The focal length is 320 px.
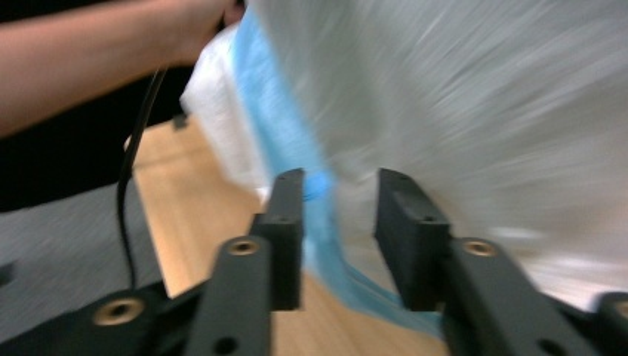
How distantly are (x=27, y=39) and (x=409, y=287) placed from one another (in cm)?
32.5

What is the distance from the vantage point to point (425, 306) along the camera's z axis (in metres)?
0.08

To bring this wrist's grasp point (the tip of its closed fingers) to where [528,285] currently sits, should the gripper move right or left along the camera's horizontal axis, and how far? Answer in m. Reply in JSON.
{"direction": "right", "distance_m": 0.030}

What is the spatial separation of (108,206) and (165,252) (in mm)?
1386

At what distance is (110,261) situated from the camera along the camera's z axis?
1.16 meters

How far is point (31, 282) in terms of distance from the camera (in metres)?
1.12

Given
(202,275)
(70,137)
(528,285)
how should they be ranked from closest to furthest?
(528,285) → (202,275) → (70,137)

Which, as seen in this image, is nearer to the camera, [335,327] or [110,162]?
[335,327]

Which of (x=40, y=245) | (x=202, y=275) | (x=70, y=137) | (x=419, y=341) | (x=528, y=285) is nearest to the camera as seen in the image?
(x=528, y=285)

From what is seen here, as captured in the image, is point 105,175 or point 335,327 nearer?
point 335,327

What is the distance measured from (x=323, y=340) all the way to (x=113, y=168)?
1.19m

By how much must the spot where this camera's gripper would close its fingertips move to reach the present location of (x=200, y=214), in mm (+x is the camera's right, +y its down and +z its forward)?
(-118, 29, 199)

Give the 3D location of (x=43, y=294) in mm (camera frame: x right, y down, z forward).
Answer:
(-905, 393, 1074)

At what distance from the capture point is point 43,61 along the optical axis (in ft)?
0.82

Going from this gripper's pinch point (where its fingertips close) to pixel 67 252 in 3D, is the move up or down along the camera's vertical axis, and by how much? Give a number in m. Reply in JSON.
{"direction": "down", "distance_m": 0.280}

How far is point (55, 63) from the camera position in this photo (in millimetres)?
253

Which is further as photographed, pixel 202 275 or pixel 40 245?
pixel 40 245

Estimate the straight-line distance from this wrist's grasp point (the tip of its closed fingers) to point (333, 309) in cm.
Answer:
13.0

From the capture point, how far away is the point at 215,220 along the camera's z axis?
30.2 centimetres

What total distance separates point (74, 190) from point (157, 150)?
96.7 cm

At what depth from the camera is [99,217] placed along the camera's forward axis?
136.9 centimetres

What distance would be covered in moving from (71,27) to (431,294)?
1.047 ft

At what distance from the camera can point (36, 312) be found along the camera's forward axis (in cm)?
102.2

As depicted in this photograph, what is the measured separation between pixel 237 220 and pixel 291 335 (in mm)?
126

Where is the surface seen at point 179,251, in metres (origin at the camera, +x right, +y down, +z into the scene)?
(-0.114, 0.063, 0.274)

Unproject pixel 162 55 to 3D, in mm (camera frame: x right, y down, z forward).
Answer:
(-133, -107, 283)

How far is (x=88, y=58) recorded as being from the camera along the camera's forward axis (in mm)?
261
